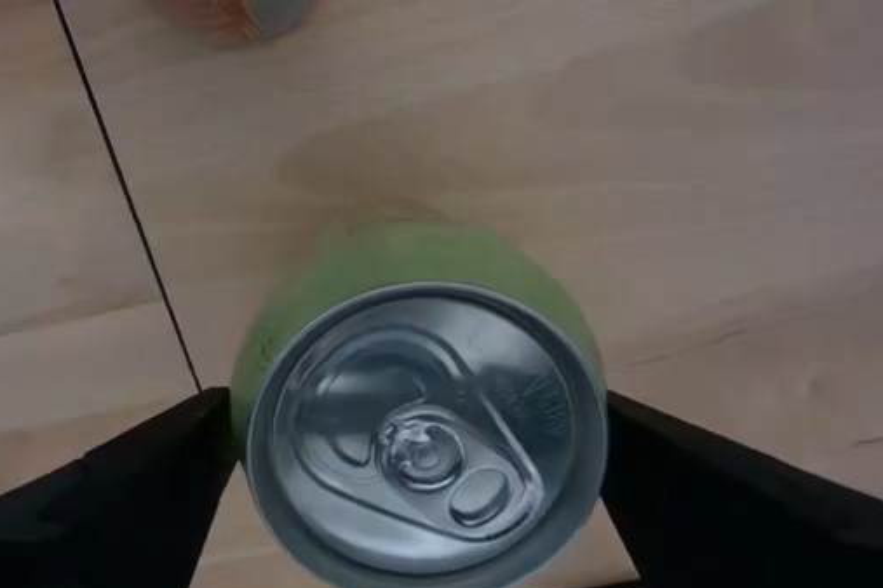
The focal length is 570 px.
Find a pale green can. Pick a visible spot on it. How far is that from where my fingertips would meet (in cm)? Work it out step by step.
Where the fingertips would meet: at (413, 417), depth ≈ 11.0 cm
Pale green can: at (408, 331), depth ≈ 8.5 cm
Forward = object depth - fingertip depth = 8.5 - 11.0 = -2.5 cm
Right of the fingertips ≈ -0.3 cm
Down from the fingertips ≈ -1.7 cm
Distance = √(forward² + right² + down²) = √((-2.5)² + (-0.3)² + (-1.7)²) = 3.0 cm
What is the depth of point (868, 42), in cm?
18.2
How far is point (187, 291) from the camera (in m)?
0.207
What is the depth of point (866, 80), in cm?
18.5
